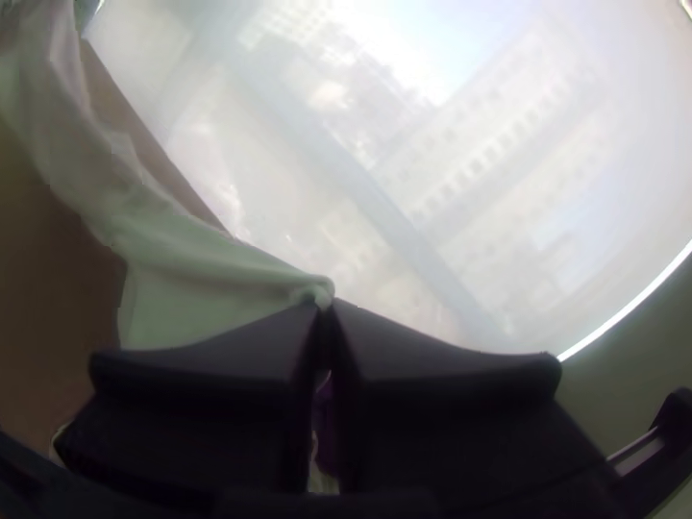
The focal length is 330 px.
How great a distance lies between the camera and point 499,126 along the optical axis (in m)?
0.58

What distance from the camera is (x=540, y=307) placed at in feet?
2.26

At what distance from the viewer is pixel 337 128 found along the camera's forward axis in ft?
2.25

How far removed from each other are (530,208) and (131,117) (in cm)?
88.9

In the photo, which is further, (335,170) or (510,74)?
(335,170)

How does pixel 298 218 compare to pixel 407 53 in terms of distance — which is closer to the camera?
pixel 407 53

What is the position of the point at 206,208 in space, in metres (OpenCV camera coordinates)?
(-0.276, -0.098, 0.607)

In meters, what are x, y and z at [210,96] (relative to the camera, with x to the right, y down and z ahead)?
(-0.355, -0.423, 0.740)

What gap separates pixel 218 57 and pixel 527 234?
0.87m

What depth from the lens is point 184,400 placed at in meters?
0.04

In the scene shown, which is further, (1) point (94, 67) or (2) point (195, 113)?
(2) point (195, 113)

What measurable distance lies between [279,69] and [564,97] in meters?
0.65

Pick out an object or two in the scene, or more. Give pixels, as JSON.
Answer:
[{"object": "bright window", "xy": [441, 192]}, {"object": "white t-shirt", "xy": [187, 289]}]

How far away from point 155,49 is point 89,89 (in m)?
0.36

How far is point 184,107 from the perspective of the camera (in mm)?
771

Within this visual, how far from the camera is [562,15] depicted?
0.44 m

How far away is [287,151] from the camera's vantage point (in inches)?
29.11

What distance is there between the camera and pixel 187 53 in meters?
0.71
